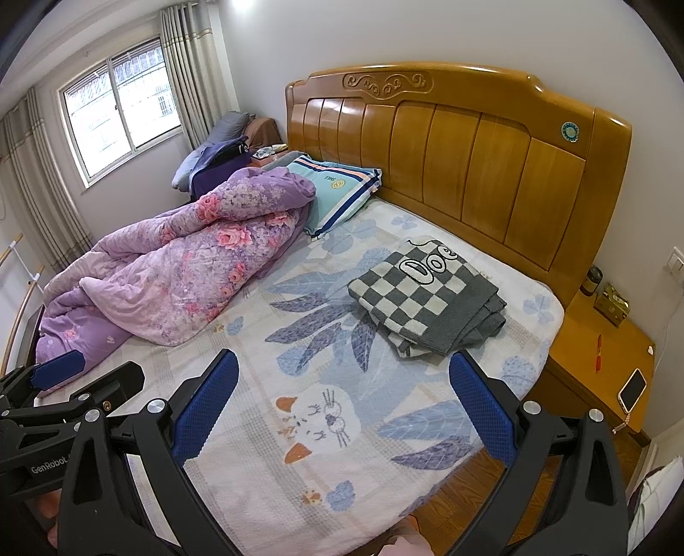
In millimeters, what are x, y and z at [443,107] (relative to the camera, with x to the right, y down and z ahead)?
(335, -560, 685)

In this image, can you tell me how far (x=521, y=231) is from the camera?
63.7cm

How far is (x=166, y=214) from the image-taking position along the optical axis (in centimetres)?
109.0

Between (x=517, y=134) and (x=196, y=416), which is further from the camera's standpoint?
(x=517, y=134)

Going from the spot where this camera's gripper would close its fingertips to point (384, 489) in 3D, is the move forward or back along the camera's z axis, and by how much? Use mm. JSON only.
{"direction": "forward", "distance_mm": 261}

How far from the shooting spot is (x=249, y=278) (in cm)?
89.4

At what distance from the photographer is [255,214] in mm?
848

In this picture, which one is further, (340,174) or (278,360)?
(340,174)

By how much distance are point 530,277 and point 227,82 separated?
3.285 m

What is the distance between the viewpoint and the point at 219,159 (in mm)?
1822

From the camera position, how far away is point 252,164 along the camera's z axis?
6.272 feet

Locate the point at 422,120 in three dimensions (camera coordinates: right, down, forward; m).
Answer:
(0.279, -0.548, 0.767)

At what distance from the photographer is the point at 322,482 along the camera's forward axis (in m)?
0.416

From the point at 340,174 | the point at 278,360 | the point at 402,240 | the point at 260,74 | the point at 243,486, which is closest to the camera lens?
the point at 243,486

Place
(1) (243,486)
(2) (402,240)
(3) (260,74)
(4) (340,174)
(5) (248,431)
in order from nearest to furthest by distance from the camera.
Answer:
(1) (243,486), (5) (248,431), (2) (402,240), (4) (340,174), (3) (260,74)

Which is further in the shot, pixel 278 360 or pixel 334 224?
pixel 334 224

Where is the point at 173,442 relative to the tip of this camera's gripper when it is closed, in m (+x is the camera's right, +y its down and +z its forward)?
(-0.058, 0.019, -0.066)

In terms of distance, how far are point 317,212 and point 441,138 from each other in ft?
1.811

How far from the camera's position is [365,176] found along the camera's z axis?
1.055 m

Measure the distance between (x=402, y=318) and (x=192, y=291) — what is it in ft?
2.091

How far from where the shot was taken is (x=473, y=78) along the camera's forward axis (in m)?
0.534

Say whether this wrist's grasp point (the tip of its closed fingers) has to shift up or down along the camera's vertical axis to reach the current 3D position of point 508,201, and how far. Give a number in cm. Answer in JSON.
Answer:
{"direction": "up", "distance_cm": 26.2}

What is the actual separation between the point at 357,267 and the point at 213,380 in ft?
2.514

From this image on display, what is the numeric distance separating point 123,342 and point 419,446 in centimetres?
102.8

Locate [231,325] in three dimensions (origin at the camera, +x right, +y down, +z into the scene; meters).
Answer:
(-0.338, 0.143, 0.748)

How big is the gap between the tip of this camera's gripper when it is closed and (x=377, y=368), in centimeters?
50.5

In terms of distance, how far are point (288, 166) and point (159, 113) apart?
2.366 metres
